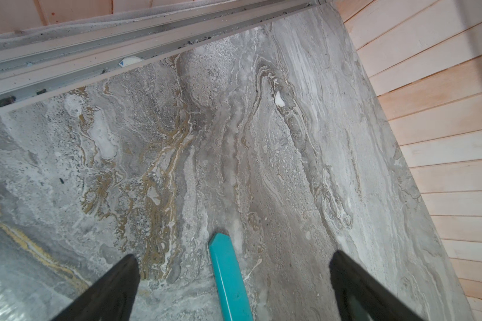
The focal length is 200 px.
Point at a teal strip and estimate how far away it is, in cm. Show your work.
Location: (232, 293)
Edge pixels: (216, 281), (241, 275)
Apparent size = √((241 - 216)² + (281 - 275)²) = 26 px
Physical size ≈ 2.6 cm
Distance = focal length · physical size / apparent size = 200 · 2.6 / 26 = 20.0 cm
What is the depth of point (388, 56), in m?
0.45
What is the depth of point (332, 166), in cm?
32.7
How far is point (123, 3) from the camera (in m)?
0.23
